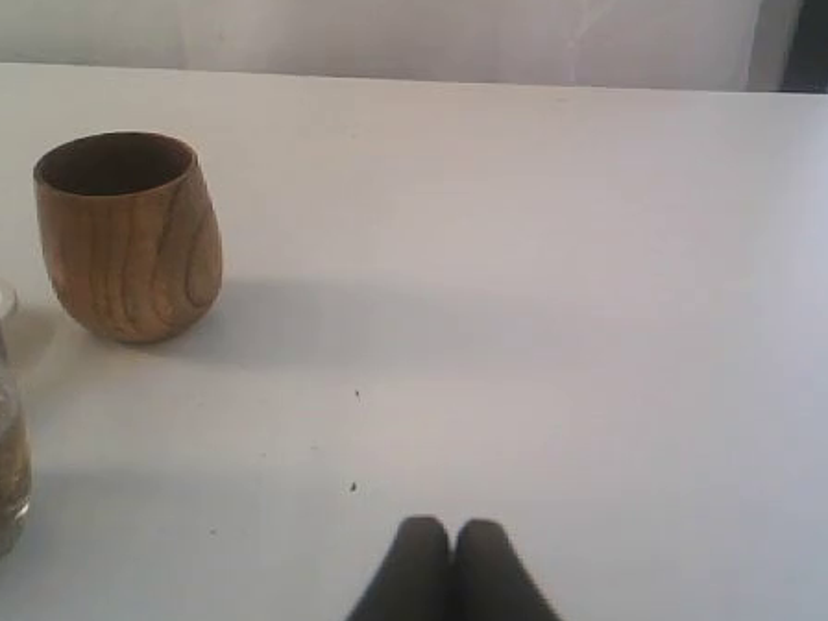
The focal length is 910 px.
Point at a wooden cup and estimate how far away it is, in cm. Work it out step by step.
Pixel: (124, 211)
Endpoints: (112, 134), (147, 342)
Apparent size = √((147 − 112)² + (342 − 134)²) = 211 px
True size ≈ 9.5 cm
Distance = focal length × true size ÷ apparent size = 910 × 9.5 ÷ 211 = 41.0 cm
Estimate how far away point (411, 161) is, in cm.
61.4
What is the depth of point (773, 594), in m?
0.321
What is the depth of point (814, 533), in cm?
34.6
